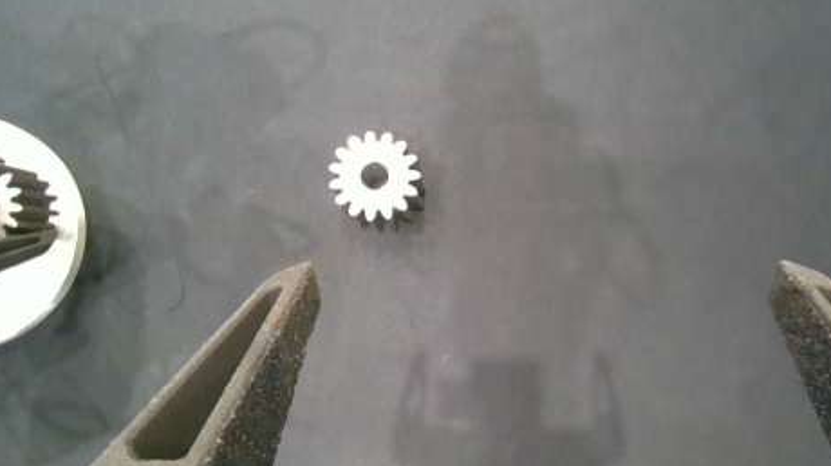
What's the grasp width for the short-toothed gear near (376, 183)? 4.9 cm
